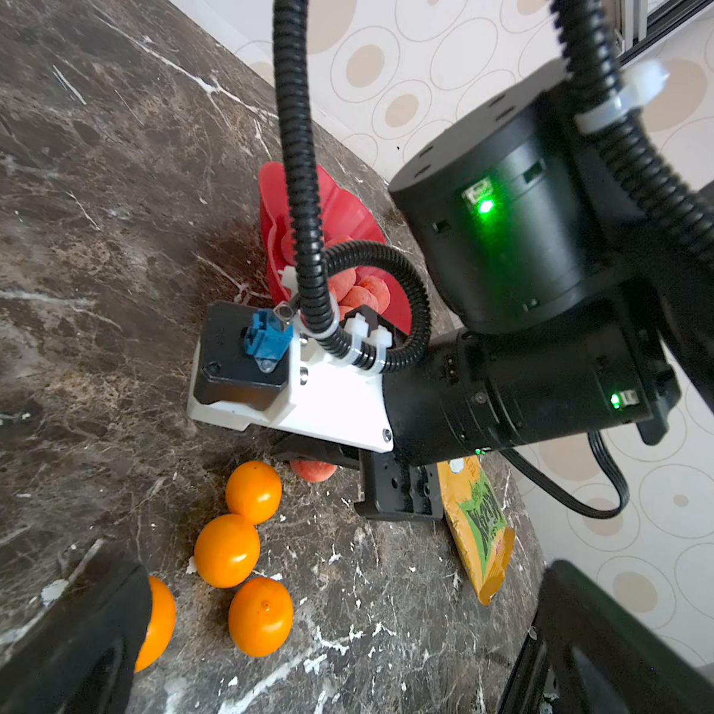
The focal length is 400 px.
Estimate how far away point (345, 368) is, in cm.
18.0
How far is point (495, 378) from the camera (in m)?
0.16
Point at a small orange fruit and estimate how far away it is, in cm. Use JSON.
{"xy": [226, 554], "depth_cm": 19.9}
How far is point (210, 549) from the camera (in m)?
0.20
